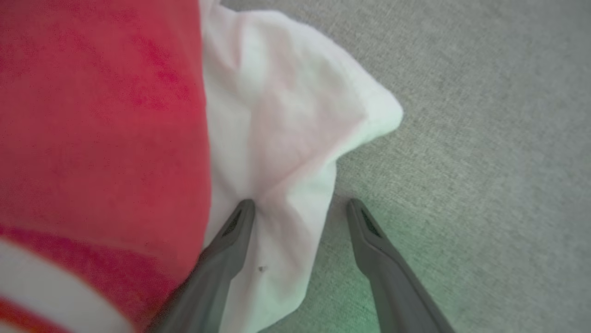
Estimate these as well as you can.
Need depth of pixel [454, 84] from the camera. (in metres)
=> 0.109 m
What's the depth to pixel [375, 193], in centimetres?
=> 10.0 cm
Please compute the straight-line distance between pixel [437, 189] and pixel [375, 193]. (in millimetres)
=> 29 mm
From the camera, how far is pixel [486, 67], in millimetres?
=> 113 mm
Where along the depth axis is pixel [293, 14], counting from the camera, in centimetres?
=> 10.4 cm
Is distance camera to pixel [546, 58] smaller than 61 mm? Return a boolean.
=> False
